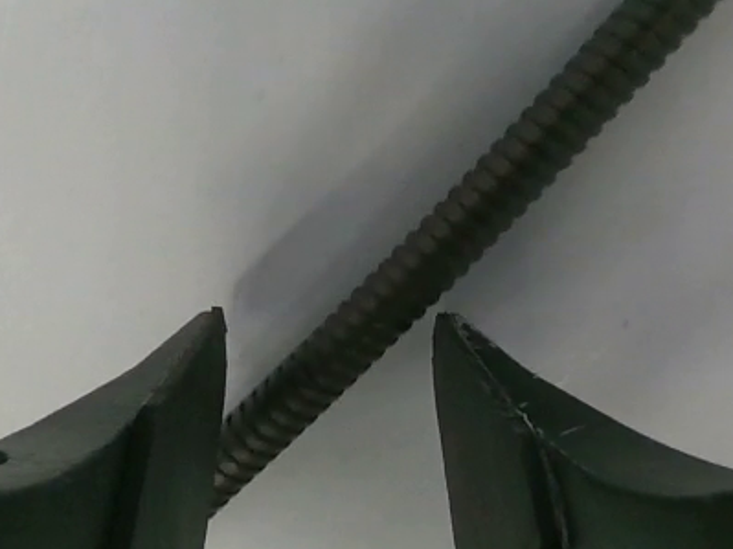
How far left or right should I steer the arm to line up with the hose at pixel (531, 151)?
From here, 0.038 meters right.
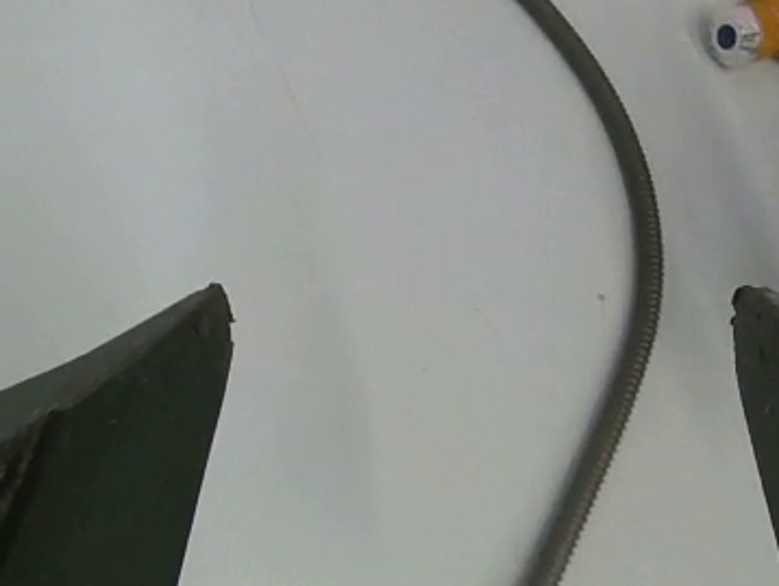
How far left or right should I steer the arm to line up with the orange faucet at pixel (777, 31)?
From here, 0.178 meters right.
